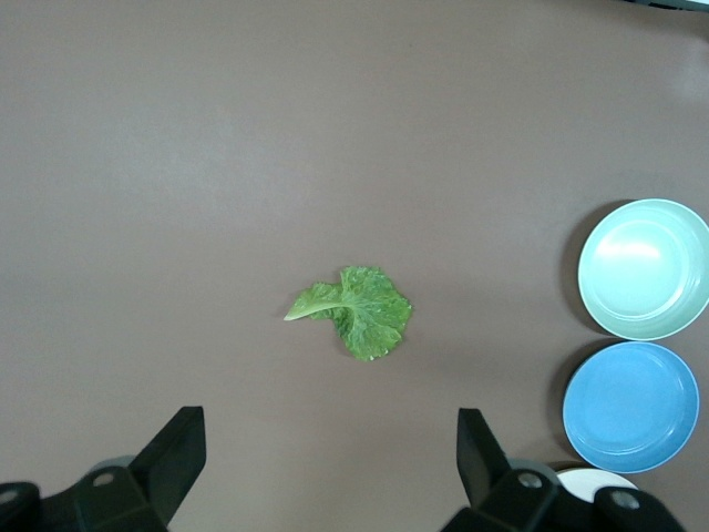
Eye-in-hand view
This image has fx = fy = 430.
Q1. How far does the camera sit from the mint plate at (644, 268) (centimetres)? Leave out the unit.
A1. 60.7

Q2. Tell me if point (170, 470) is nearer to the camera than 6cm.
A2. nope

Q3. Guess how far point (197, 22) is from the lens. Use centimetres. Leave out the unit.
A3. 56.7

